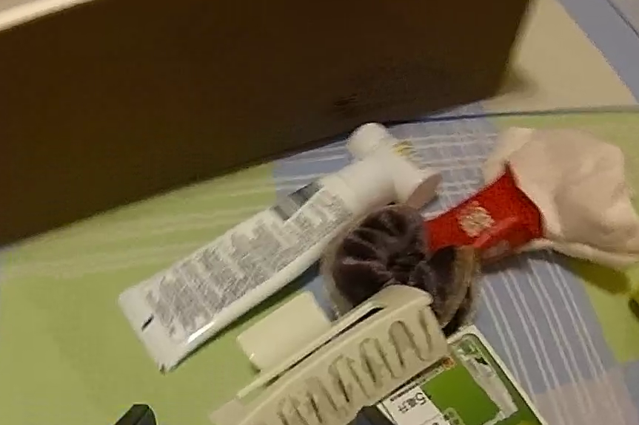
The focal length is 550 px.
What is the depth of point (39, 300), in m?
0.254
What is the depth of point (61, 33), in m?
0.185
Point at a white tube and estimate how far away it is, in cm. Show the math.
Pixel: (183, 305)
Endpoints: (139, 336), (406, 156)
Apparent size = √((406 − 139)² + (336 − 156)²) = 322 px
Real size ≈ 15.5 cm
Distance from the camera = focal length × real size ÷ apparent size = 550 × 15.5 ÷ 322 = 26.5 cm
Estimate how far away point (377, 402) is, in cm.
19.0
